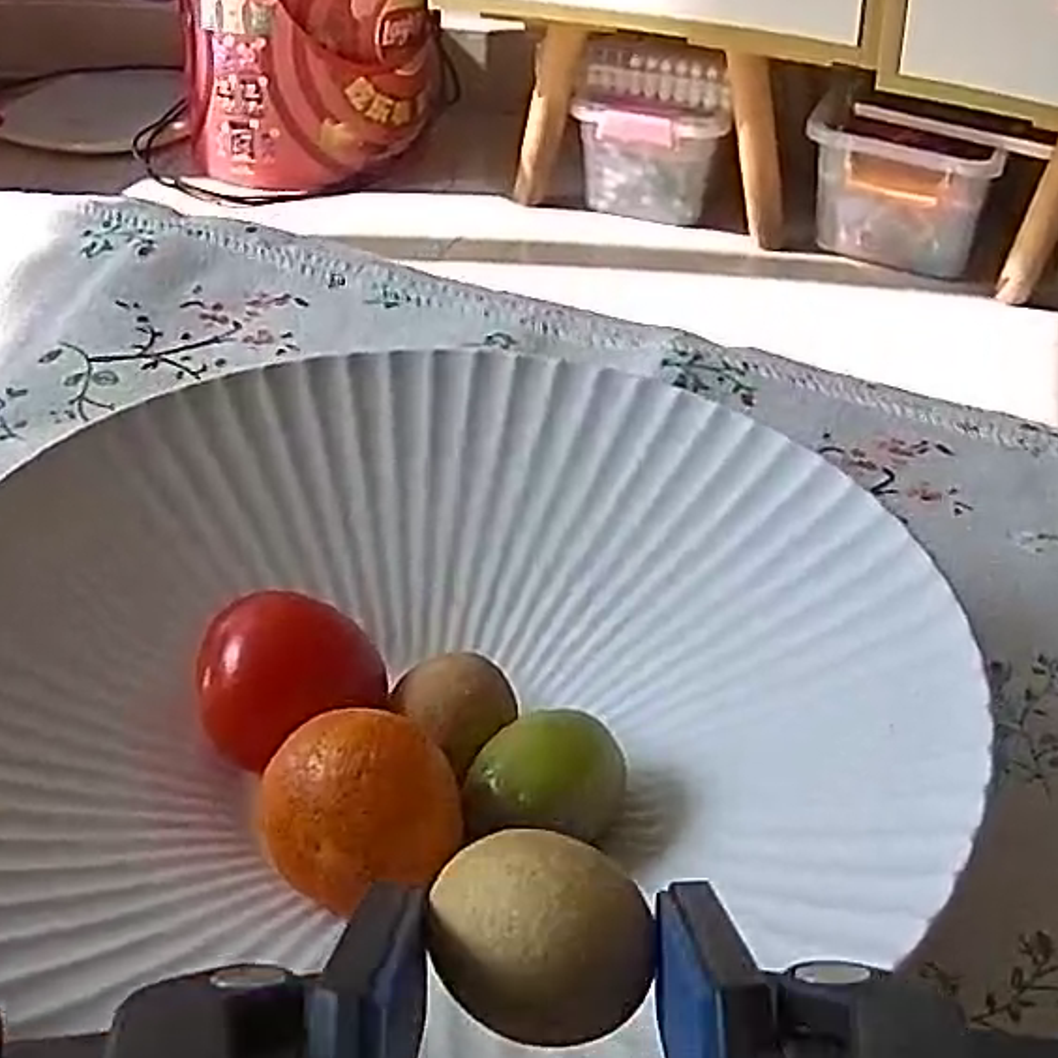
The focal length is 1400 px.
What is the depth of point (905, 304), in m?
1.15
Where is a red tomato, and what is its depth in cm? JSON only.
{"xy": [282, 659], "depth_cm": 25.8}
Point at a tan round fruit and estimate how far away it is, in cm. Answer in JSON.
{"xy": [543, 929], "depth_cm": 13.3}
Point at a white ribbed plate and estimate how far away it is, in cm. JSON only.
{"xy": [657, 565], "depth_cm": 30.0}
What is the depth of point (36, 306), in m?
0.41
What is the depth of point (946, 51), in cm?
101.8
